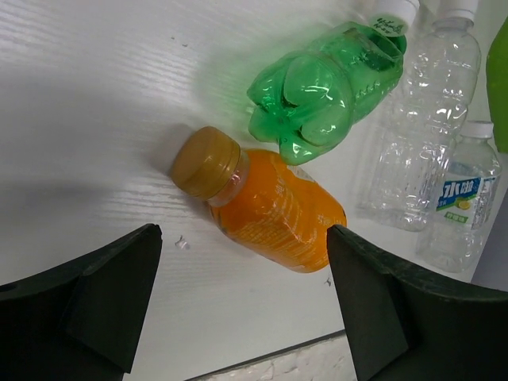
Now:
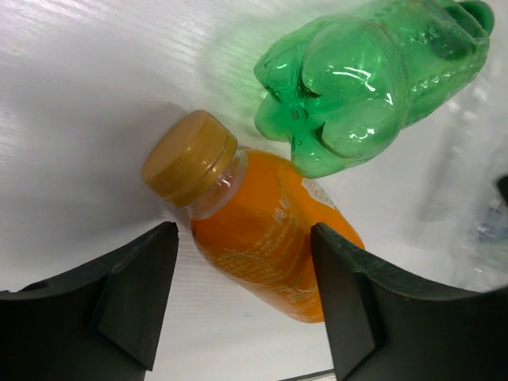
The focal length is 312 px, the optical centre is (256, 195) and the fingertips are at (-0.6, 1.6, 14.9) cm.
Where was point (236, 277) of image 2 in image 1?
[254, 243]
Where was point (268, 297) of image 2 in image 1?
[279, 255]
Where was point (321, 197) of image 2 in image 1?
[302, 175]
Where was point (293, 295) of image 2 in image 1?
[298, 248]
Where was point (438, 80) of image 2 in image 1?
[372, 88]
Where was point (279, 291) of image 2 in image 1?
[288, 247]
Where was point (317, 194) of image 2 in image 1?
[299, 173]
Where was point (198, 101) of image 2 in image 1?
[201, 119]
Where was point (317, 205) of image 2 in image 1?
[302, 181]
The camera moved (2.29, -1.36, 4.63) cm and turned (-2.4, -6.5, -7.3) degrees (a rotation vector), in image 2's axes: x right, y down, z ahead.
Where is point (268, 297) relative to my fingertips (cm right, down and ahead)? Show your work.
In image 1: (279, 255)
Lens distortion: small
Without the rotation = (279, 255) rotated by (2.4, 6.5, 7.3) degrees = (308, 247)
Parallax in y = 247 − 297 = -50 px
Pixels from centre = 247 − 195 = 52 px
Depth = (focal length × move down − pixels from centre × move ahead) / parallax = (312 × (-1.36) − 52 × 4.63) / (-50) = (-424.32 − 240.76) / (-50) = -665.08 / (-50) = 13.3 cm
Right of the camera = (x − centre x) × depth / focal length = (268 − 256) × 13.3 / 312 = 0.5 cm
Down from the camera = (y − centre y) × depth / focal length = (297 − 195) × 13.3 / 312 = 4.3 cm
From the fingertips = (right, down, depth) − fingertips = (0.5, 4.3, 13.3) − (-0.6, 1.6, 14.9) = (1.1, 2.7, -1.6) cm
Would closing now pinch that exact spot? maybe
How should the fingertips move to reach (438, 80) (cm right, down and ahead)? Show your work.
In image 1: (372, 88)
Lens distortion: small
Without the rotation = (372, 88) rotated by (2.4, 6.5, 7.3) degrees = (431, 86)
Parallax in x = 431 − 438 = -7 px, too small to triangulate
Depth by eye ≈ 13.1 cm
Right of the camera ≈ 7.8 cm
Down from the camera ≈ -4.9 cm
From the fingertips = (right, down, depth) − fingertips = (7.8, -4.9, 13.1) − (-0.6, 1.6, 14.9) = (8.4, -6.5, -1.8) cm
Would closing now pinch that exact spot? no
